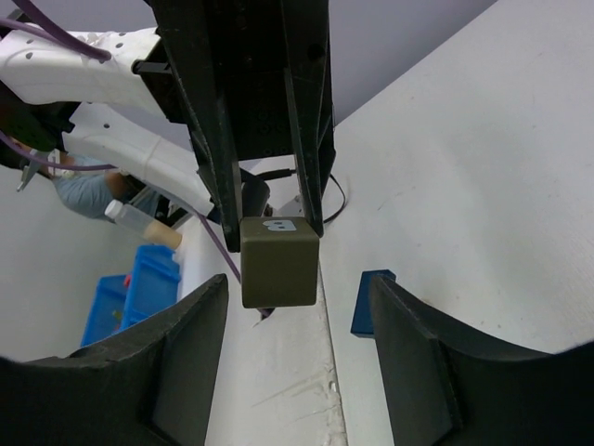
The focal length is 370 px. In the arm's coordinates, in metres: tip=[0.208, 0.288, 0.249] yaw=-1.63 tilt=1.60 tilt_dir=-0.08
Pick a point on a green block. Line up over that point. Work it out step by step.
Green block: pixel (279, 246)
Going straight down, the gripper lands at: (300, 272)
Error right in the image ≈ 0.006 m, after correcting for the viewing angle (in raw pixels, the point is left of the landing spot)
Error up in the image ≈ -0.002 m
Image right, in the arm's axes = (cos(yaw), sin(yaw)) = (cos(-1.63), sin(-1.63)) = (-0.059, -0.998)
Image up, in the arm's axes = (-sin(yaw), cos(yaw)) = (0.998, -0.059)
Move = error right * image right + error up * image up = 0.006 * (-0.059, -0.998) + (-0.002) * (0.998, -0.059) = (-0.002, -0.006) m
New position = tip + move = (0.208, 0.288) + (-0.002, -0.006) = (0.206, 0.282) m
Distance to move = sqrt((-0.002)^2 + (-0.006)^2) = 0.006 m
Lined up already (within 0.02 m)? 0.006 < 0.02, so yes
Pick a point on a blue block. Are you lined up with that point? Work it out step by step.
Blue block: pixel (362, 327)
Going straight down, the gripper lands at: (300, 272)
Error right in the image ≈ -0.063 m, after correcting for the viewing angle (in raw pixels, the point is right of the landing spot)
Error up in the image ≈ 0.059 m, after correcting for the viewing angle (in raw pixels, the point is below the landing spot)
Image right, in the arm's axes = (cos(yaw), sin(yaw)) = (cos(-1.63), sin(-1.63)) = (-0.059, -0.998)
Image up, in the arm's axes = (-sin(yaw), cos(yaw)) = (0.998, -0.059)
Move = error right * image right + error up * image up = -0.063 * (-0.059, -0.998) + 0.059 * (0.998, -0.059) = (0.063, 0.059) m
New position = tip + move = (0.208, 0.288) + (0.063, 0.059) = (0.271, 0.347) m
Distance to move = sqrt(0.063^2 + 0.059^2) = 0.086 m
Lined up (within 0.02 m)? 0.086 >= 0.02, so no
